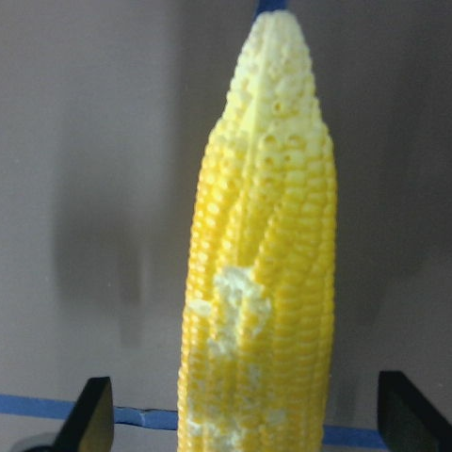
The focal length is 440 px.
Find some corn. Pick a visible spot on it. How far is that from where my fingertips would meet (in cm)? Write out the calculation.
Where the fingertips would meet: at (241, 384), depth: about 16.0 cm
Corn: at (258, 313), depth: about 12.5 cm
Ahead = object depth - fingertip depth = 12.5 - 16.0 = -3.5 cm
Right of the fingertips: about 0.2 cm
Down from the fingertips: about -3.3 cm
Total distance = sqrt(ahead^2 + right^2 + down^2) = sqrt((-3.5)^2 + 0.2^2 + (-3.3)^2) = 4.8 cm
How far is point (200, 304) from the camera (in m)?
0.132
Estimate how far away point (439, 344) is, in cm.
17.6
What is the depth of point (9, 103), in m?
0.152
